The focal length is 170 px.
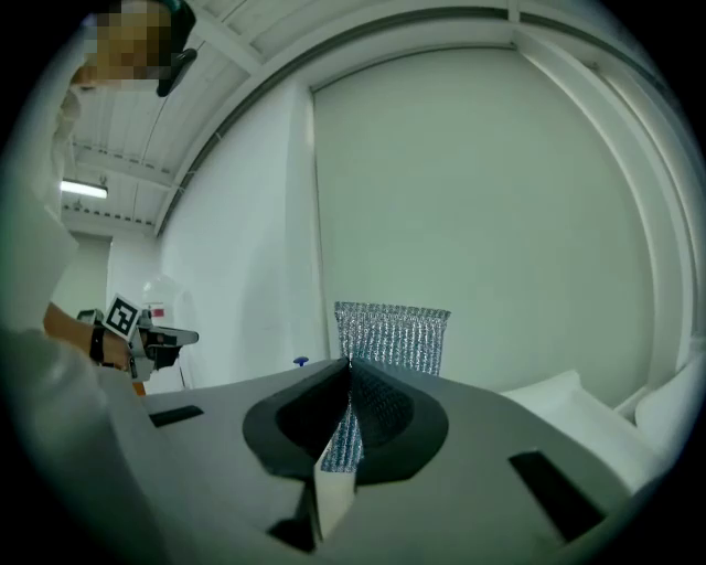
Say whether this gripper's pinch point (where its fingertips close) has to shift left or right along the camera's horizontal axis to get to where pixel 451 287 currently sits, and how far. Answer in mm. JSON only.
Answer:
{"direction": "right", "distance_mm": 295}

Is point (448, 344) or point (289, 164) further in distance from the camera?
point (289, 164)

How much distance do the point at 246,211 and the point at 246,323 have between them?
0.48 m

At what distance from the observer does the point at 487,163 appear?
1.319ft

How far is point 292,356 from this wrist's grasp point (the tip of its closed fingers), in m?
0.44

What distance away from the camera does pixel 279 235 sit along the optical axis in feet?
1.72

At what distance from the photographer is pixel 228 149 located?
0.89 meters

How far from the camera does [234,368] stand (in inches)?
24.08

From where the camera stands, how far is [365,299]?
0.56 meters

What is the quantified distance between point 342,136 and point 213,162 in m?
1.25

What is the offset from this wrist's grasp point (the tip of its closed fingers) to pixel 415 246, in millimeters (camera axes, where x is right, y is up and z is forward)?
(202, 155, 392)

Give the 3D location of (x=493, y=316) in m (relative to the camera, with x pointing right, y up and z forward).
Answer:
(0.400, -0.105, 0.386)

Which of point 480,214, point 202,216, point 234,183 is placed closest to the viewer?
point 480,214

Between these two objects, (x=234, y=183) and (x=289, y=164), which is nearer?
(x=289, y=164)

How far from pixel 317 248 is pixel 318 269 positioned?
3.28 inches

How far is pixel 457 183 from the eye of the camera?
0.45m

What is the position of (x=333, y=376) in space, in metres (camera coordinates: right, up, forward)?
(-0.011, -0.055, 0.086)

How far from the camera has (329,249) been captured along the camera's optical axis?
626 millimetres

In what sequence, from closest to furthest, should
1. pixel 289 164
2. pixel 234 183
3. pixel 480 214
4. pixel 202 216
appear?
pixel 480 214, pixel 289 164, pixel 234 183, pixel 202 216

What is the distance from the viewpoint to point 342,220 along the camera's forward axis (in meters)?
0.61

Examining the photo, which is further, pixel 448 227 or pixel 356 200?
pixel 356 200

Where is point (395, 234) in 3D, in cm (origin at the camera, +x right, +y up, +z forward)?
(14.0, 14.7, 52.7)

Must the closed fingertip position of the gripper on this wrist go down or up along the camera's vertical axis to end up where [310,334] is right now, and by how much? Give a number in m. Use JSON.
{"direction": "down", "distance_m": 0.134}

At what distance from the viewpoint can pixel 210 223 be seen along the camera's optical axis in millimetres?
824

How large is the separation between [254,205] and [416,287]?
705 millimetres

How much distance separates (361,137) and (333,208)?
0.36 metres

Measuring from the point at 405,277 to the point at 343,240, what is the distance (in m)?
0.26
